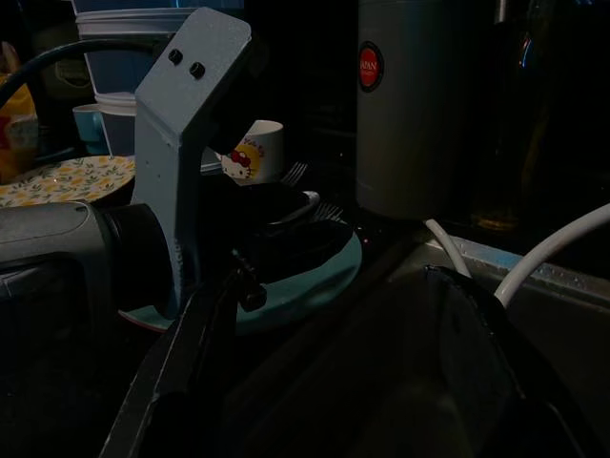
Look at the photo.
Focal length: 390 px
1. For this image, determine the depth of the point at (34, 132).
Somewhere near 56.1 centimetres.
2. Between the point at (403, 189) and the point at (189, 187), which is nearer the lens?
The closer one is the point at (189, 187).
3. How far is the point at (403, 194) away from the point at (379, 309)?
Straight line: 13.1 centimetres.
4. From the camera's point of view, is the point at (403, 194) more than 20 centimetres away?
yes
5. Camera-to-point at (132, 215) range?
Around 17.5 centimetres.
6. Estimate how far from the lens the point at (160, 72) is.
I'd say 16.0 centimetres.
7. How far is the point at (379, 309) from where the picture was taken?
Its depth is about 36.9 centimetres.
